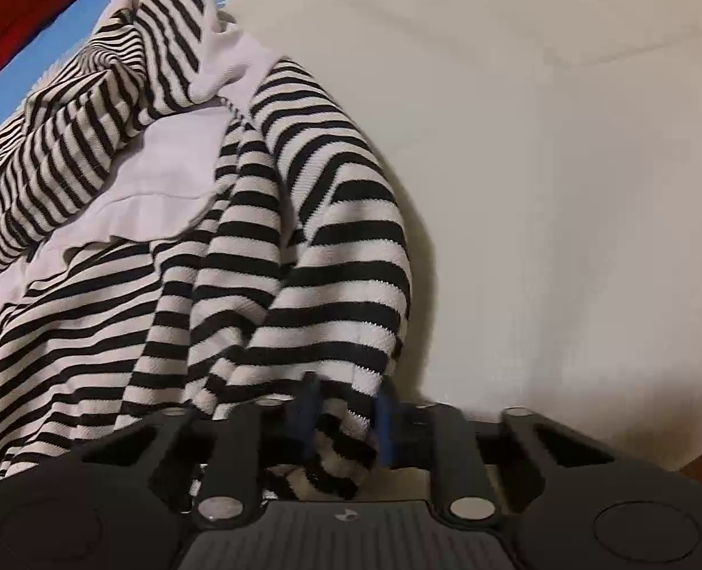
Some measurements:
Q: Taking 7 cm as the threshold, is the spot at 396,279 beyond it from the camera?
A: yes
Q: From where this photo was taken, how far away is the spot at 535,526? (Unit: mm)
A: I'd estimate 50 mm.
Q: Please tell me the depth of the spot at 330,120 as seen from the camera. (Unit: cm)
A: That's 19.0 cm.
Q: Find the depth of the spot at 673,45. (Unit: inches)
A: The camera is 6.9 in from the spot at 673,45.
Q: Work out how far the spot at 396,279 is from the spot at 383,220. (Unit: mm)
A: ~22 mm
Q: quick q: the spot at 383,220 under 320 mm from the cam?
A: yes
